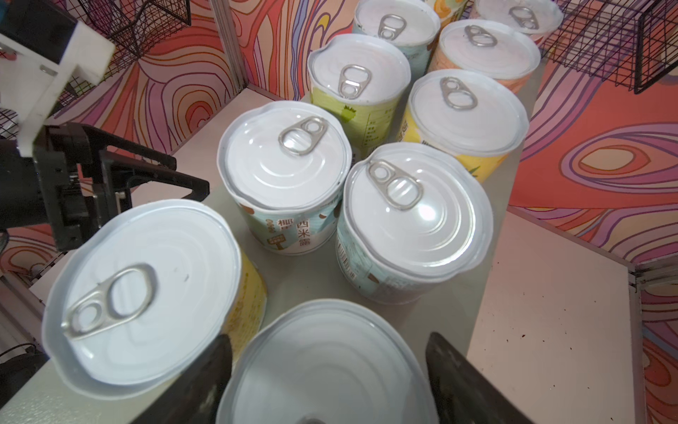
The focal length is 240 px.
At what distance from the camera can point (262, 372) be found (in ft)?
0.277

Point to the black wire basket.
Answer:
(604, 45)

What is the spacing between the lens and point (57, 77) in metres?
0.155

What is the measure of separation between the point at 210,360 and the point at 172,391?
0.043 feet

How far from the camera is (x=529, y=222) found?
59.1cm

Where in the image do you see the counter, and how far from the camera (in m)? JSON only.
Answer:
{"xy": [297, 283], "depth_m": 0.163}

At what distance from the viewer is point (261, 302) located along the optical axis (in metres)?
0.144

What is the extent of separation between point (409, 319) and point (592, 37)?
517 mm

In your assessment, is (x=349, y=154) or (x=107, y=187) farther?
(x=107, y=187)

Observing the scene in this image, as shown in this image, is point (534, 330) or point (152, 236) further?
point (534, 330)

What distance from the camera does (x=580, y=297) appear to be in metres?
0.511

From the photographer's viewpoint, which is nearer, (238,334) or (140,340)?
(140,340)

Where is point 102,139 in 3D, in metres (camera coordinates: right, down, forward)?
(-0.210, -0.063, 0.224)

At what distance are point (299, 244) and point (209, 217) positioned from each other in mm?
63

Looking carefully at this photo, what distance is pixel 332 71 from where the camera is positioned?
0.564ft

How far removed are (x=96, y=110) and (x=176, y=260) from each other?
2.115 feet

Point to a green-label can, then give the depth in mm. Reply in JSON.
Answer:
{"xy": [357, 76], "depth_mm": 170}

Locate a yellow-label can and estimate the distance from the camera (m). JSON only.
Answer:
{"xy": [140, 294], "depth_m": 0.099}

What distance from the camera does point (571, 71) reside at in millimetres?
403

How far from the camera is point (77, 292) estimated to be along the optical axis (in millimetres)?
99

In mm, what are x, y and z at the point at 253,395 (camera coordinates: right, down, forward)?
(-25, 59, 82)
